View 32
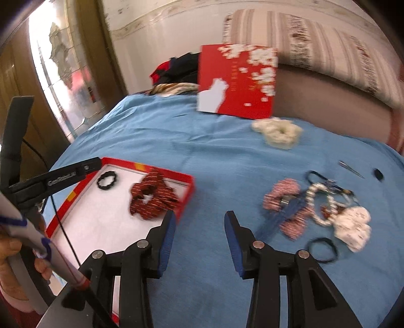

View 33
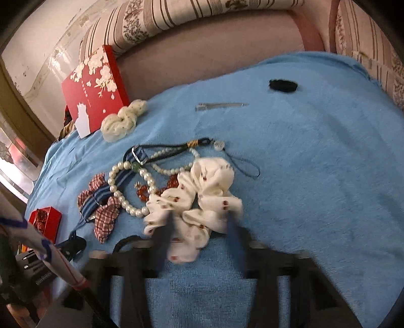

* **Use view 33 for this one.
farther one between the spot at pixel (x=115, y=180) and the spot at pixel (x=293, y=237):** the spot at pixel (x=115, y=180)
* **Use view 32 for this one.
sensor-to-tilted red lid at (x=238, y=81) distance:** 0.38 metres
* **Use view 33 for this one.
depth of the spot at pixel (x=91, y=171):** 0.25 metres
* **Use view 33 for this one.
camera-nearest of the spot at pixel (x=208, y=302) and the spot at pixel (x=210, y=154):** the spot at pixel (x=208, y=302)
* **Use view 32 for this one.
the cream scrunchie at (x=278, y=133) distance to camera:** 0.32 metres
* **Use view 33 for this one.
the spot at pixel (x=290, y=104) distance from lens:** 0.17 metres
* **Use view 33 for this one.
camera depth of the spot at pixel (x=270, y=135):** 0.16 metres
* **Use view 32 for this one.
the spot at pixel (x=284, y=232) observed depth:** 0.20 metres
